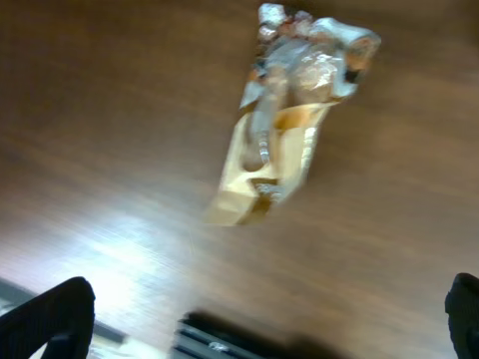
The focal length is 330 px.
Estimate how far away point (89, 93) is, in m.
0.36
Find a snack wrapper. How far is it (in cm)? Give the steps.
Position in the image: (315, 53)
Endpoints: (273, 206), (321, 18)
Size in pixels = √((321 - 273)² + (206 - 18)²) = 194 px
Physical size ≈ 16.8 cm
Depth = focal length · physical size / size in pixels = 330 · 16.8 / 194 = 28.6 cm
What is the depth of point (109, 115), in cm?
36.2
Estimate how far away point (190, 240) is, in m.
0.36
